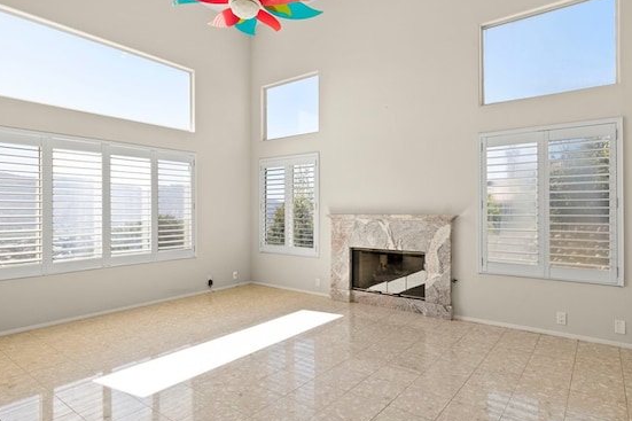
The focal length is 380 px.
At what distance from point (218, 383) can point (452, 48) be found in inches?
175

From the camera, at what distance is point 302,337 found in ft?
13.1

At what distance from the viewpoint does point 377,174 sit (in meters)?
5.26

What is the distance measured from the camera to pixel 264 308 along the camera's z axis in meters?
5.16

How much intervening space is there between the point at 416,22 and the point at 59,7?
4374mm

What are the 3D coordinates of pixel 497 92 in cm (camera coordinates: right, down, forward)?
(213, -139, 438)

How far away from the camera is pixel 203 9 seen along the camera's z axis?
5.97 metres

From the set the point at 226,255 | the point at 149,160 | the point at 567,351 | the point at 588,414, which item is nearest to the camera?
the point at 588,414

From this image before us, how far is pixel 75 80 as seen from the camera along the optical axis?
4697 mm

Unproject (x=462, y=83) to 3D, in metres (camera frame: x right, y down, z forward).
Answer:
(1.79, -1.55, 4.53)

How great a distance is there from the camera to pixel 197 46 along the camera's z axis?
19.5 feet

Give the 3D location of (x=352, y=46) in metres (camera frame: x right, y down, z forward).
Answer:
(0.54, -2.42, 5.51)

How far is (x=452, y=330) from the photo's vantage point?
4158 mm

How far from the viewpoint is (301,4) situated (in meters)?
3.25

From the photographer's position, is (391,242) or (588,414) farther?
(391,242)

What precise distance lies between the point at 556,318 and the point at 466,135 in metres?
2.22

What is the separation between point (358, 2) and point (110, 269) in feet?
16.5

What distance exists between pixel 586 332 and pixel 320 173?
12.5 ft

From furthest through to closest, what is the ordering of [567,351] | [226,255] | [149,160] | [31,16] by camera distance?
[226,255] → [149,160] → [31,16] → [567,351]

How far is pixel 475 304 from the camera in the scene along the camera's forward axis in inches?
176

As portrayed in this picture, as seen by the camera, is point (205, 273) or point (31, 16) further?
point (205, 273)

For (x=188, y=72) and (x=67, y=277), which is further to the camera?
(x=188, y=72)

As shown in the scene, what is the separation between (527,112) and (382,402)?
11.1 feet
